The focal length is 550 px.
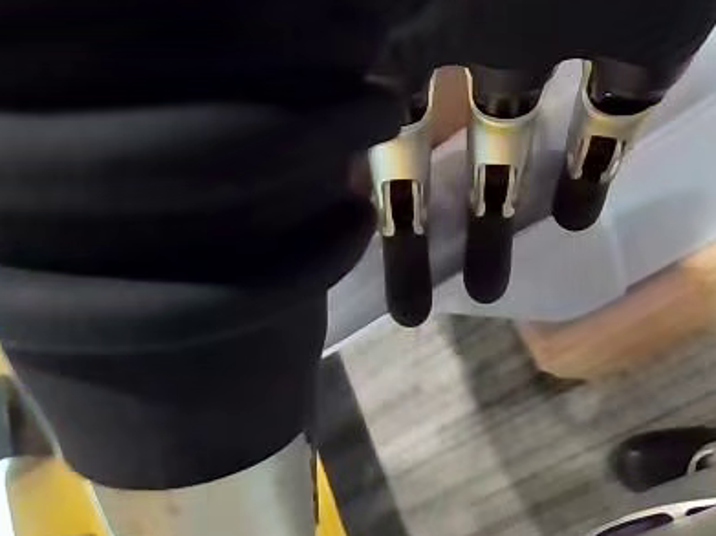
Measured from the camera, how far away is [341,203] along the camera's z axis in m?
0.07

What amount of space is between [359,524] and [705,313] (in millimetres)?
449

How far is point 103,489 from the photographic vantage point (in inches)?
3.30

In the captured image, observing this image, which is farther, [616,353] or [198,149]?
[616,353]

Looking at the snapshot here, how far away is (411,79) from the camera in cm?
6.6

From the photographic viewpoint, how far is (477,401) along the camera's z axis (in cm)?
60.3

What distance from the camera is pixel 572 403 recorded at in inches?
21.38

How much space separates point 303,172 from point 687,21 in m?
0.05

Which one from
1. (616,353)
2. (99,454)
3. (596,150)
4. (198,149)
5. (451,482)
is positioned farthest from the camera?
(451,482)

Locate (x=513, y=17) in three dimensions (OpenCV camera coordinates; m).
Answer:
(0.016, -0.025, 0.060)

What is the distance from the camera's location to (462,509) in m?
0.58

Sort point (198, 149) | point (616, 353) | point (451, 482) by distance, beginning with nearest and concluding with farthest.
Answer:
point (198, 149)
point (616, 353)
point (451, 482)

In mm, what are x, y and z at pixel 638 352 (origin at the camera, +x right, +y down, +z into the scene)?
(257, 76, 479)

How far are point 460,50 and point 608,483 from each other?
556 mm

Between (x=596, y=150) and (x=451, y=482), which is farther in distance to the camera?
(x=451, y=482)

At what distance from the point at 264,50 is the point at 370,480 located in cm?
66.0

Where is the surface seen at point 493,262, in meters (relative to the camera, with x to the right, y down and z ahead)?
(0.034, -0.001, 0.137)

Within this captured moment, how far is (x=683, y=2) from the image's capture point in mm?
60

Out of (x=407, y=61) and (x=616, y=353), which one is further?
(x=616, y=353)

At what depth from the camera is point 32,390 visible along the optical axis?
78 mm

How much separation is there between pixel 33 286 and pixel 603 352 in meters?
0.44

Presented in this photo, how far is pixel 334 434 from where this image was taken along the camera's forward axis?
694mm
